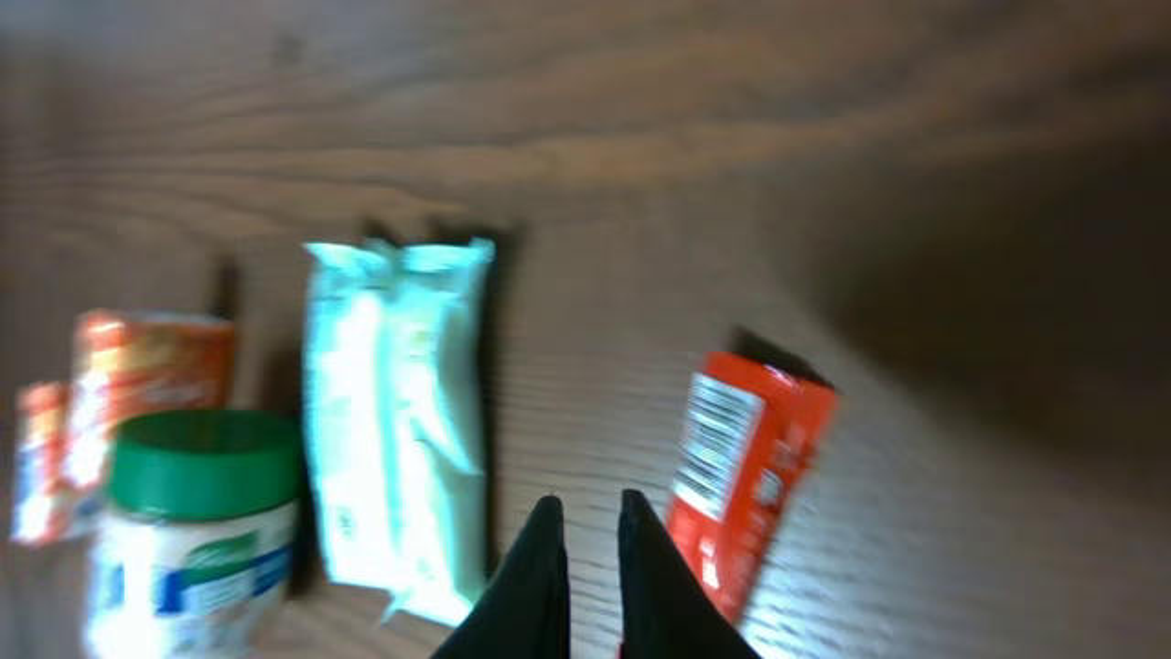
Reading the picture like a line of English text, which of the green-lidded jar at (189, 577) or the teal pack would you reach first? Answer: The green-lidded jar.
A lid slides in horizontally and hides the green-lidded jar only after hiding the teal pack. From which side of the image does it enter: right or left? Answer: Right.
